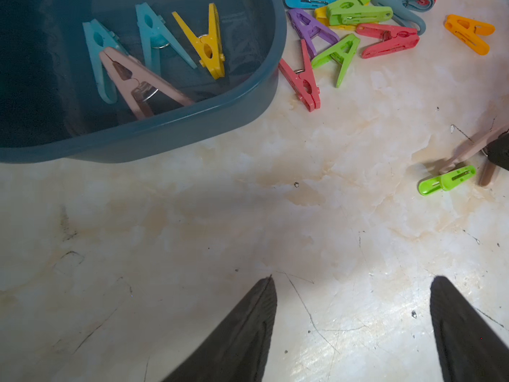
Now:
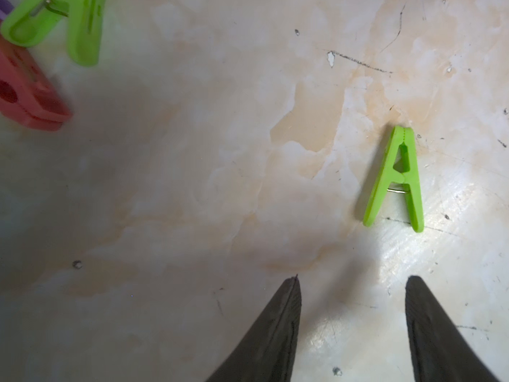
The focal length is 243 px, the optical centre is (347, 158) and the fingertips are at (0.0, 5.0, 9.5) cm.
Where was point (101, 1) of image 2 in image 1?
[351, 60]
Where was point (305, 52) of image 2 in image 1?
[439, 120]
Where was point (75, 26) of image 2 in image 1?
[342, 69]
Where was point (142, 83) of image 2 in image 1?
[356, 104]
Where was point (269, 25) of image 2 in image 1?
[424, 99]
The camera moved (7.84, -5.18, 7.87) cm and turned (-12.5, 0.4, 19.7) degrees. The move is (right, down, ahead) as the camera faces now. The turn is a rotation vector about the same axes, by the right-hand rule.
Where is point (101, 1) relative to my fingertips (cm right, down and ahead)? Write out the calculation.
In image 1: (351, 60)
Lens distortion: small
Corrected for the turn = (351, 60) rotated by (12.5, -0.4, -19.7) degrees = (303, -2)
Parallax in x = 303 - 101 = 202 px
Pixels from centre = 303 - 347 = -44 px
Depth = (focal length * move right - pixels from centre * move ahead) / parallax = (243 * 7.84 - (-44) * 7.87) / 202 = (1905.12 - (-346.28)) / 202 = 2251.4 / 202 = 11.1 cm
Right of the camera ~ -11.3 cm
Down from the camera ~ -6.7 cm
From the fingertips = (right, down, depth) - fingertips = (-11.3, -6.7, 11.1) - (0.0, 5.0, 9.5) = (-11.3, -11.7, 1.6) cm
If I closed now, would that point be between the fingertips? no
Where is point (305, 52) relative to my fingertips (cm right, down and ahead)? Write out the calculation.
In image 1: (439, 120)
Lens distortion: small
Corrected for the turn = (439, 120) rotated by (12.5, -0.4, -19.7) degrees = (415, 32)
Parallax in x = 415 - 305 = 110 px
Pixels from centre = 415 - 347 = 68 px
Depth = (focal length * move right - pixels from centre * move ahead) / parallax = (243 * 7.84 - 68 * 7.87) / 110 = (1905.12 - 535.16) / 110 = 1369.96 / 110 = 12.5 cm
Right of the camera ~ -2.2 cm
Down from the camera ~ -5.1 cm
From the fingertips = (right, down, depth) - fingertips = (-2.2, -5.1, 12.5) - (0.0, 5.0, 9.5) = (-2.2, -10.1, 3.0) cm
If I closed now, would that point be between the fingertips? no
